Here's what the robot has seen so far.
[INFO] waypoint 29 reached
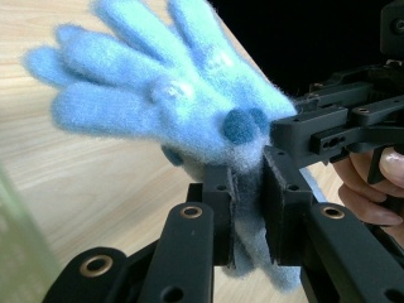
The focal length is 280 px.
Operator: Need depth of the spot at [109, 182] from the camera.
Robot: Approx. 23.9 centimeters.
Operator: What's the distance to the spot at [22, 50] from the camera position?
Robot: Approx. 25.6 centimeters.
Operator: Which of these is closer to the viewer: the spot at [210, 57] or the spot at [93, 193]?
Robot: The spot at [210, 57].
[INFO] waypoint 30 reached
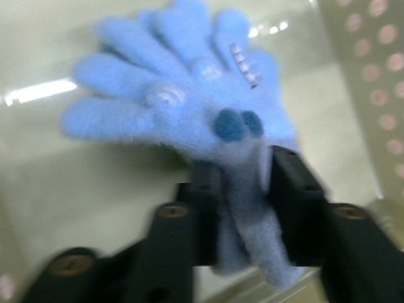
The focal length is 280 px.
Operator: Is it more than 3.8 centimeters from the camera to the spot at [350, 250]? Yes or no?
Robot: Yes.
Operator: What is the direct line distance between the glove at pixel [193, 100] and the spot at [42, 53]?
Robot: Approx. 8.5 centimeters.
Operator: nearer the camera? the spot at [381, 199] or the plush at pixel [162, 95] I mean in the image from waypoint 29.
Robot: The plush at pixel [162, 95].
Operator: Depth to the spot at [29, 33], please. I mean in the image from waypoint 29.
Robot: Approx. 27.2 centimeters.
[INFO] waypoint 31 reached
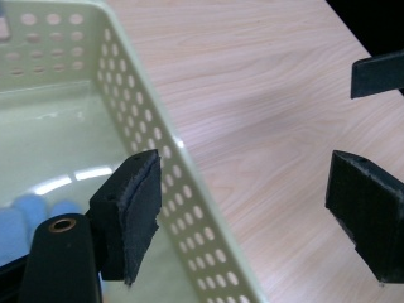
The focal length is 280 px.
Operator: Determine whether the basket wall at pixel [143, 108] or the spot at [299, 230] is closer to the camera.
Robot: The basket wall at pixel [143, 108].
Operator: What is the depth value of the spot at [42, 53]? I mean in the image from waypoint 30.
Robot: Approx. 13.4 centimeters.
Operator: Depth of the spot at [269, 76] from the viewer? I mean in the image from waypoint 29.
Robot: Approx. 60.8 centimeters.
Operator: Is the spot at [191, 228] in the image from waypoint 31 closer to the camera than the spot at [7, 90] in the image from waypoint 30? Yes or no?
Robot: No.
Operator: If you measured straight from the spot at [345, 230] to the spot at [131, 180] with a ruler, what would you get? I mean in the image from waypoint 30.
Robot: Approx. 10.5 centimeters.
